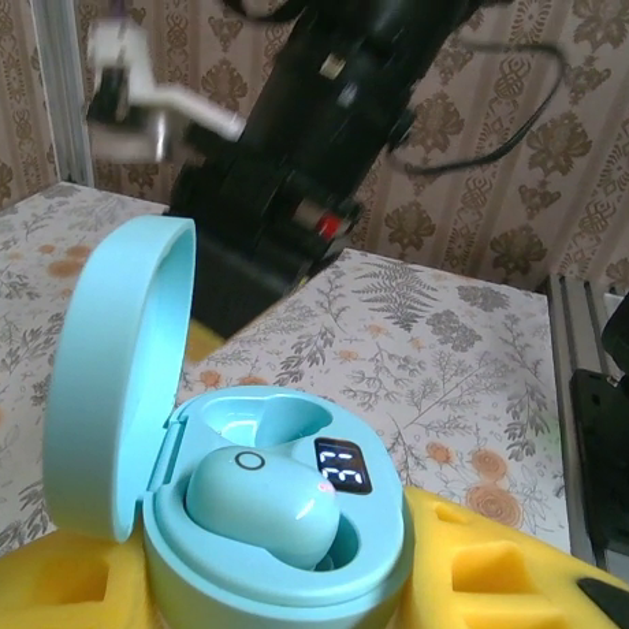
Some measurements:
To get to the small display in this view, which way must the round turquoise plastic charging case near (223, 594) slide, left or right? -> right
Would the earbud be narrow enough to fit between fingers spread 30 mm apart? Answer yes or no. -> yes
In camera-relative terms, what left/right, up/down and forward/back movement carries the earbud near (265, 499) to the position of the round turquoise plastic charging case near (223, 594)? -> left: 5 mm, down: 9 mm, back: 6 mm
